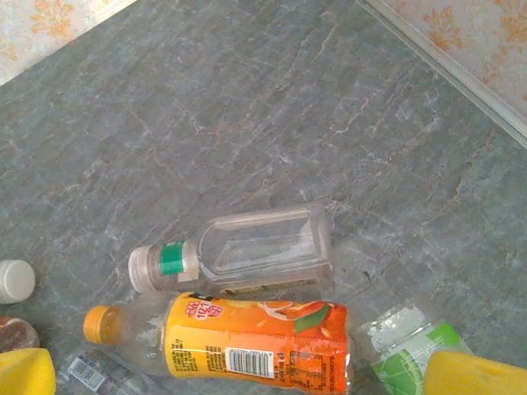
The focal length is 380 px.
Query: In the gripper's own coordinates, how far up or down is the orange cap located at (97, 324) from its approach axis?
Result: In the gripper's frame, the vertical correction needed to align with the orange cap located at (97, 324) is 125 mm down.
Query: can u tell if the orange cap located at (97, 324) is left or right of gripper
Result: The lateral correction needed for the orange cap located at (97, 324) is to the left.
